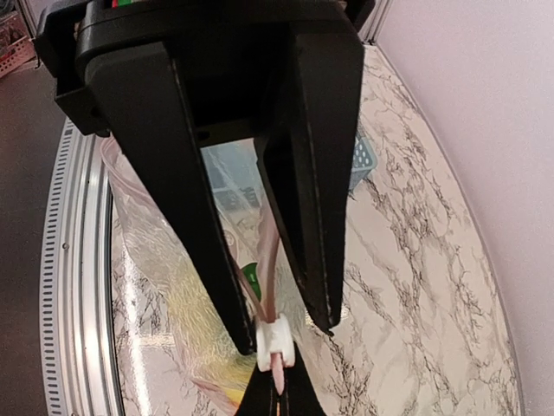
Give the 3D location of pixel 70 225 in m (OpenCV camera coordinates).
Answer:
(-0.340, 0.034, 0.432)

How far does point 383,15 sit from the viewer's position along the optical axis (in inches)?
29.74

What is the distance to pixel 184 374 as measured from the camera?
36.2 cm

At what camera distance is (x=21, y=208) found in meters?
0.43

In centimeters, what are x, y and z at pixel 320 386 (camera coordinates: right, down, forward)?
(7.4, 26.3, 37.6)

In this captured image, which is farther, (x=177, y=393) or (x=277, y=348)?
(x=177, y=393)

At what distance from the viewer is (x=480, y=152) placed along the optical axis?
0.53 meters

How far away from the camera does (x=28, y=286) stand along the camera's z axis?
14.69 inches

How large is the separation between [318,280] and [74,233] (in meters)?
0.49

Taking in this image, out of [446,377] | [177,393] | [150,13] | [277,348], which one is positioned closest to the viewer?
[150,13]

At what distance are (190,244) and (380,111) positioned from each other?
68.8cm

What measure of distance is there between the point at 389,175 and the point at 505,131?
27.2cm

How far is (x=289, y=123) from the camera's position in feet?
0.25

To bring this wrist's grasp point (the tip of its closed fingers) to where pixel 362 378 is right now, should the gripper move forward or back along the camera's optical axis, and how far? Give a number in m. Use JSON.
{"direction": "forward", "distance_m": 0.293}

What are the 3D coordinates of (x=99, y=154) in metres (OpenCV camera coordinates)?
(-0.322, -0.096, 0.498)

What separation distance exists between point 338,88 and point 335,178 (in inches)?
0.85

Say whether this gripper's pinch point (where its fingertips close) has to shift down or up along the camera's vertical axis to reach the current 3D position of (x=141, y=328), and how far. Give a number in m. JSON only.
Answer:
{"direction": "down", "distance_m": 0.125}

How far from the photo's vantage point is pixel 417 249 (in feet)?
1.63

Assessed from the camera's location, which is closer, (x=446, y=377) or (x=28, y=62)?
(x=446, y=377)

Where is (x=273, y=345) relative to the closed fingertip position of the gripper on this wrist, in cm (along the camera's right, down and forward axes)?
(0.0, -1.2, -1.5)

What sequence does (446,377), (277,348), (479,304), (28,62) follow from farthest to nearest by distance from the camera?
(28,62) → (479,304) → (446,377) → (277,348)

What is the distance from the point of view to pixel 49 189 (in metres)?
0.46

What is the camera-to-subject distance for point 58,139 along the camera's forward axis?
506 mm

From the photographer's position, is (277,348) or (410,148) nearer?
(277,348)

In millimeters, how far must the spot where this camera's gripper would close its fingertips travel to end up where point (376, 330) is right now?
397

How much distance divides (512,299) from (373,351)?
347 mm

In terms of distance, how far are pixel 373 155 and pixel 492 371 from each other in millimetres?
480
